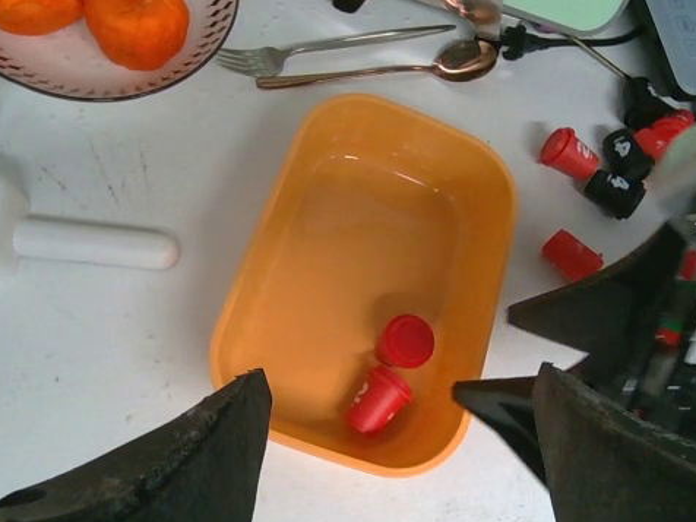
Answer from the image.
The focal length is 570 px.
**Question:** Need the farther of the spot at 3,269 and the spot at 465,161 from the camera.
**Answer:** The spot at 465,161

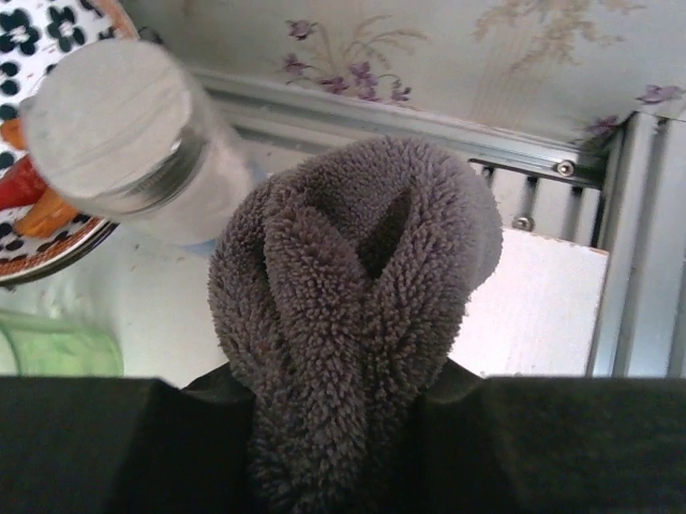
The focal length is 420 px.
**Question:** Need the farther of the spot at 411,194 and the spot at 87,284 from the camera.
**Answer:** The spot at 87,284

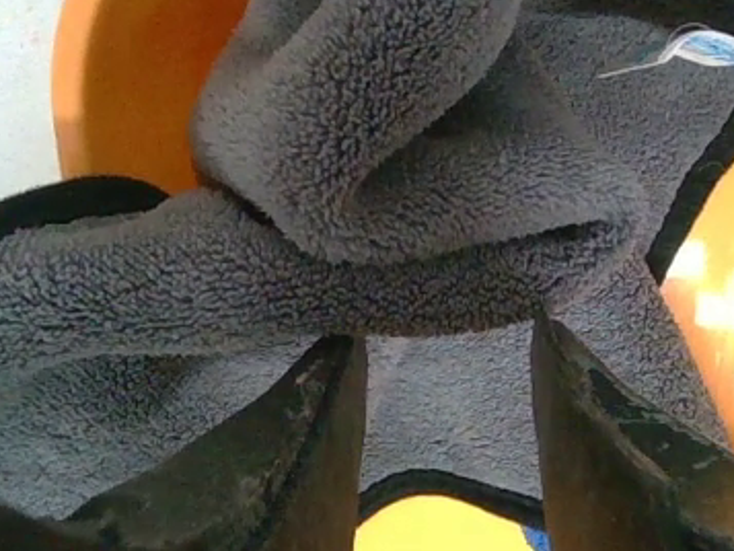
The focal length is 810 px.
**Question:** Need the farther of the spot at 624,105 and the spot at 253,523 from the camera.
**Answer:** The spot at 624,105

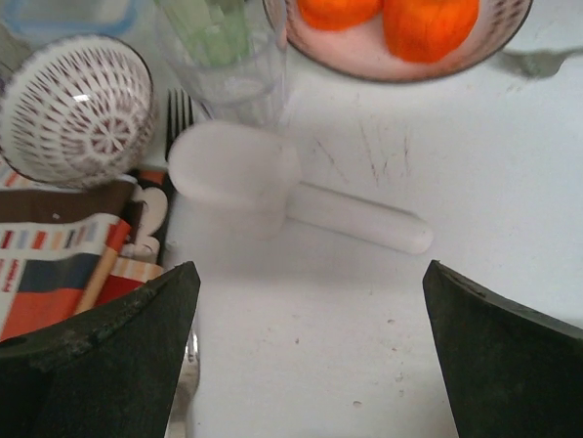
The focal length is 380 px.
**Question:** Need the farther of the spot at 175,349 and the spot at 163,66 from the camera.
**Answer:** The spot at 163,66

